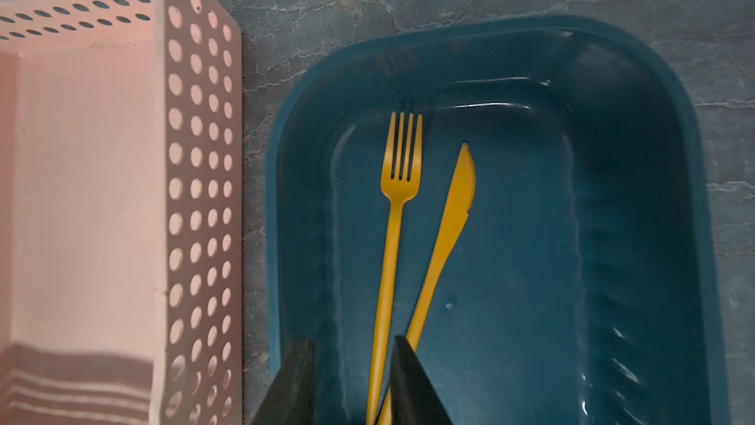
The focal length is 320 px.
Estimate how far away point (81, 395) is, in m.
0.229
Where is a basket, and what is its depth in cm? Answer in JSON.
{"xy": [71, 100], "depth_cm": 23.8}
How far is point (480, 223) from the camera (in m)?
0.182
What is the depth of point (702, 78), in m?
0.170
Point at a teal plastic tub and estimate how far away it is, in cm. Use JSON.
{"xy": [571, 351], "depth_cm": 17.0}
